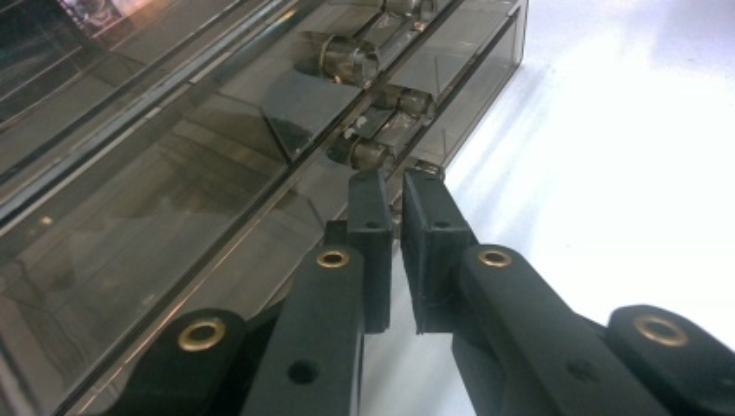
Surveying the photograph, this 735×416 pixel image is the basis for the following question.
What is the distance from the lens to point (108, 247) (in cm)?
6.6

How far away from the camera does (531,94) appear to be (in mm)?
195

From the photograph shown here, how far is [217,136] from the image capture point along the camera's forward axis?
75 millimetres

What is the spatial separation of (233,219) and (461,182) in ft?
0.368

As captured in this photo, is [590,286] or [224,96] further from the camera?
[590,286]

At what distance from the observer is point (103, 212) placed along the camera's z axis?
2.47 inches

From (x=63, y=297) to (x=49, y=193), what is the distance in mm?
19

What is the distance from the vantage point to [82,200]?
59 millimetres

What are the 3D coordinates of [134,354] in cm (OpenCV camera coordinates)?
(-4.4, 2.8, 7.0)

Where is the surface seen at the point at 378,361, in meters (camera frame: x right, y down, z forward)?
(0.004, 0.053, 0.131)

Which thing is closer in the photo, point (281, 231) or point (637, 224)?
point (281, 231)

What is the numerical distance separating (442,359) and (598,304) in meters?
0.056

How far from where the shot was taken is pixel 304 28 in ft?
0.265

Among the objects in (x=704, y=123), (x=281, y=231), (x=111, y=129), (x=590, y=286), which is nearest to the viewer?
(x=111, y=129)

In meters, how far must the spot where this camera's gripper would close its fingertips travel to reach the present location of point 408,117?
0.034

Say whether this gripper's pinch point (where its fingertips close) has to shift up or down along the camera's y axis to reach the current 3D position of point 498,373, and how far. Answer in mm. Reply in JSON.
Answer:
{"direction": "down", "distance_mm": 24}

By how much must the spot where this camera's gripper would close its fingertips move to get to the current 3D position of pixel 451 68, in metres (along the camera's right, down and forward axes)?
(0.022, -0.055, 0.032)

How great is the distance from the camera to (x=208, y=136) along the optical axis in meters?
0.073

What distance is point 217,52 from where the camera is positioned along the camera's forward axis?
71 mm

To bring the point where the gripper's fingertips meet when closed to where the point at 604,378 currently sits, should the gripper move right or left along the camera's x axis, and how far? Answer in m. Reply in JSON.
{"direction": "right", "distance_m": 0.020}

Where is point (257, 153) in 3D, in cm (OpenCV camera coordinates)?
(-2.5, -1.2, 8.5)

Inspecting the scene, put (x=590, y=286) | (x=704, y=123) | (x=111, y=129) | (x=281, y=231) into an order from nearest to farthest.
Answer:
(x=111, y=129) → (x=281, y=231) → (x=590, y=286) → (x=704, y=123)

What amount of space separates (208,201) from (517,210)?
4.81 inches

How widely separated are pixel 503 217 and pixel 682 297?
63 mm

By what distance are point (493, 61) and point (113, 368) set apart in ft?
0.582

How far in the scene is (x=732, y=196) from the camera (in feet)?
0.458

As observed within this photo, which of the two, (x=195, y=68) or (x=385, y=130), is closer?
(x=195, y=68)
